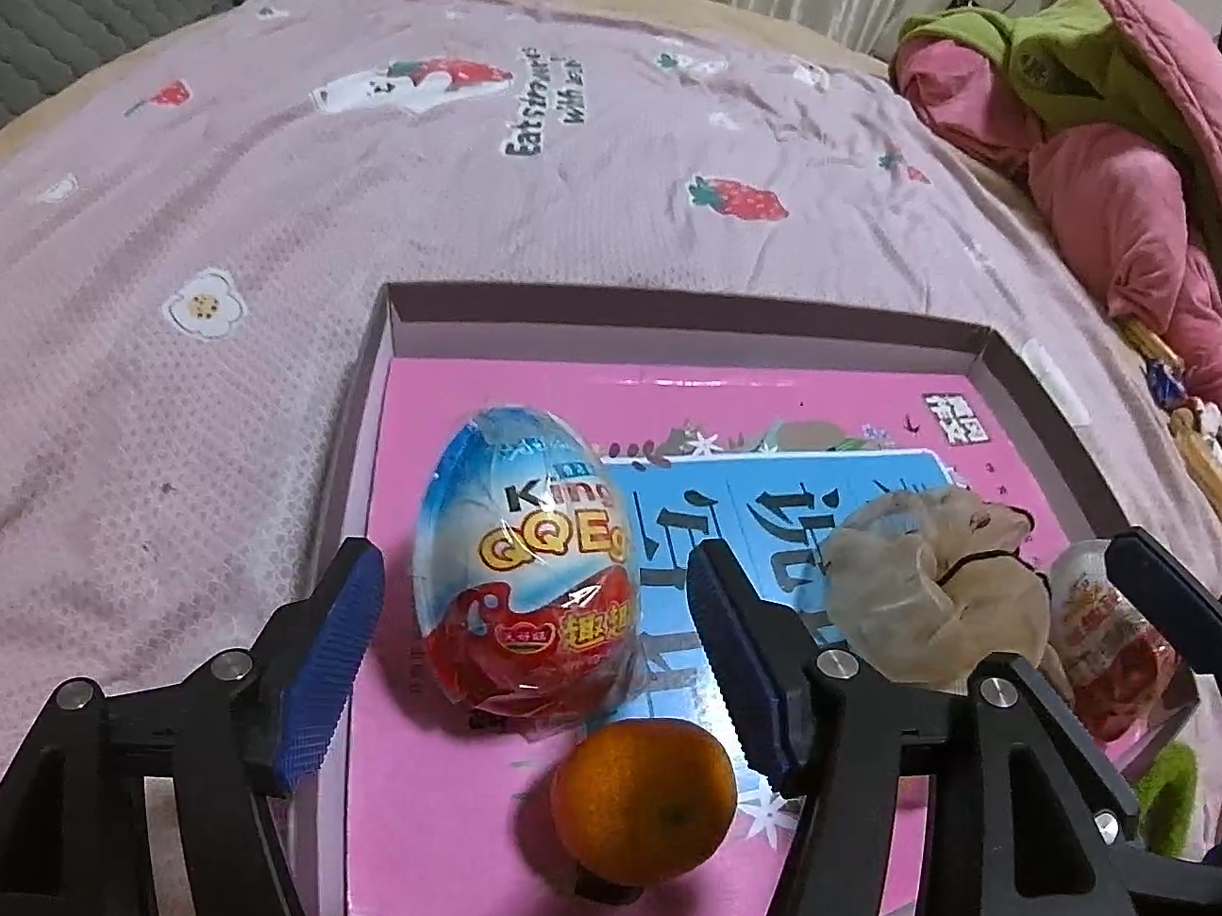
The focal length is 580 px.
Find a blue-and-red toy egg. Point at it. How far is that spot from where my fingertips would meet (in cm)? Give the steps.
Where the fingertips would meet: at (539, 548), depth ~ 13.1 cm
Blue-and-red toy egg: at (527, 580), depth ~ 10.8 cm
Ahead = object depth - fingertip depth = 10.8 - 13.1 = -2.3 cm
Right of the fingertips ~ -0.2 cm
Down from the fingertips ~ 0.0 cm
Total distance = sqrt(ahead**2 + right**2 + down**2) = sqrt((-2.3)**2 + (-0.2)**2 + 0.0**2) = 2.3 cm
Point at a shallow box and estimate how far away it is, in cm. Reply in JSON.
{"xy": [644, 307], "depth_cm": 22.2}
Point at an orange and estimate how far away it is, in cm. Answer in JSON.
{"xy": [644, 802], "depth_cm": 9.1}
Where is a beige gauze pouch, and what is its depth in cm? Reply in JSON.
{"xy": [928, 590], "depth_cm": 12.0}
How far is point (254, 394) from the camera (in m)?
0.190
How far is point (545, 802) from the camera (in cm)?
11.3
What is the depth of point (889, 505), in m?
0.160
